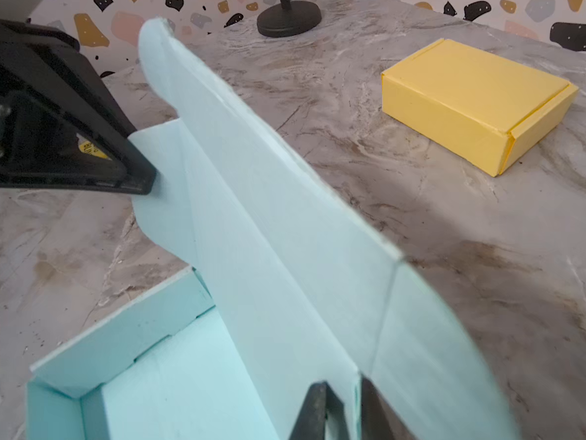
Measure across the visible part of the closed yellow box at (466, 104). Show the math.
Actual span ≈ 11.0 cm
Edge pixels: (442, 146), (496, 55)
Apparent span = √((496 - 442)² + (146 - 55)²) = 106 px
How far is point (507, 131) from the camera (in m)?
0.272
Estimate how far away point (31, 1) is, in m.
0.167
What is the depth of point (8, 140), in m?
0.159
